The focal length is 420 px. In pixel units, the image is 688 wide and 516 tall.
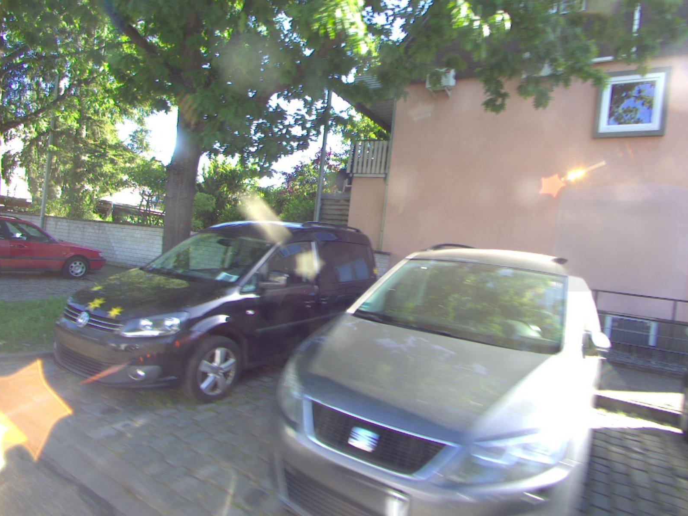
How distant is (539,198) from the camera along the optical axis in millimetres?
10385

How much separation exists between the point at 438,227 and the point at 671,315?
18.5 ft

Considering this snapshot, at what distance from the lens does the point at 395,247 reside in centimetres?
1235

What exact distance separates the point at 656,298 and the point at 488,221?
4.08 metres

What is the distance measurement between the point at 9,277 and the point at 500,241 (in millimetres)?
12623

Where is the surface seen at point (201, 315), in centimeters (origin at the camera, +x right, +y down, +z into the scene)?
(-129, 51, 390)

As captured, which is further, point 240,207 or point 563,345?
point 240,207

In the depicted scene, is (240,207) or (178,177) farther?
(240,207)

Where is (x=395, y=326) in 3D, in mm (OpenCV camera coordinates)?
(373, 472, 3035)

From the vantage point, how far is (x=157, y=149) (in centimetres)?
1917

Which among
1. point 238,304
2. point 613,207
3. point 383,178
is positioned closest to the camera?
point 238,304

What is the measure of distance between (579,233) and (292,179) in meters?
17.7

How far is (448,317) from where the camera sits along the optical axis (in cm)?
432

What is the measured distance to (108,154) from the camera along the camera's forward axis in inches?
639

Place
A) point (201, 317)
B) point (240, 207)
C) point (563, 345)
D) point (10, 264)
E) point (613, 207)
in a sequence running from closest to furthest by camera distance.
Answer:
point (563, 345)
point (201, 317)
point (613, 207)
point (10, 264)
point (240, 207)

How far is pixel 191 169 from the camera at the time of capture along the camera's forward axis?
8.00 metres

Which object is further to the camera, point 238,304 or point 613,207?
point 613,207

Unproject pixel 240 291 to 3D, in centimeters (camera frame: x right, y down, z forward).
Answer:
(-104, 32, 430)

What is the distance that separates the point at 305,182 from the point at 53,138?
40.9 ft

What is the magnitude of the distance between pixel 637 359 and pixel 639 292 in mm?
1790

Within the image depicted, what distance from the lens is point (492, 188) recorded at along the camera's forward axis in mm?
10986

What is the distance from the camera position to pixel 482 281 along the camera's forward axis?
10.7 ft

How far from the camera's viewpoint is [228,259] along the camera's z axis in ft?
19.8
